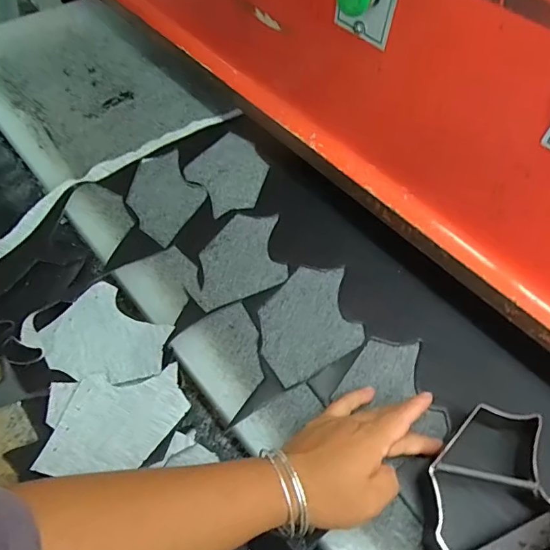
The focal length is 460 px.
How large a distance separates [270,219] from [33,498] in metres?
0.37

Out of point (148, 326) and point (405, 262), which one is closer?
point (148, 326)

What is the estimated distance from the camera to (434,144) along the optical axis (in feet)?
1.40

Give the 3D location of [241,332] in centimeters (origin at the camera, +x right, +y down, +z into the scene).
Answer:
(-3.4, 5.7, 45.8)

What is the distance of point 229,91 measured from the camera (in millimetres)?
592

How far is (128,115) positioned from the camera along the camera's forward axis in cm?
61.8

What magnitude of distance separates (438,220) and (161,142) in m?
0.36

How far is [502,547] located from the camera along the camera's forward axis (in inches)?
13.65

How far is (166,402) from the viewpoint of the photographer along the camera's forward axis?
1.421 feet

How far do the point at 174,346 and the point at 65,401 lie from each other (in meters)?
0.11

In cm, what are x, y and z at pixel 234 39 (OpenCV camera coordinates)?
(-4.8, -28.2, 55.1)

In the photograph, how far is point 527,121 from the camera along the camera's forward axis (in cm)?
34.6

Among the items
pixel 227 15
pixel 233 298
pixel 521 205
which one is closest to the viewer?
pixel 521 205

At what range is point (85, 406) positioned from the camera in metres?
0.42

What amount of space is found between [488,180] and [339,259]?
172 mm

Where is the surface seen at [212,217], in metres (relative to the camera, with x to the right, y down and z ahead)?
(-0.073, -0.067, 0.535)

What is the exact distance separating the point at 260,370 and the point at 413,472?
0.16m

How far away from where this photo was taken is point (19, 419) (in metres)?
0.41

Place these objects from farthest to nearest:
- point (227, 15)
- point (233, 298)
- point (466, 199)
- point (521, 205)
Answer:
point (227, 15) → point (233, 298) → point (466, 199) → point (521, 205)

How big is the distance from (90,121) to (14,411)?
0.39m

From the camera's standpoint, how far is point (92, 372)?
0.45 meters

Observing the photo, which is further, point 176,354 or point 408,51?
point 176,354

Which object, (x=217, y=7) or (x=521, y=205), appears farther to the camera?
(x=217, y=7)
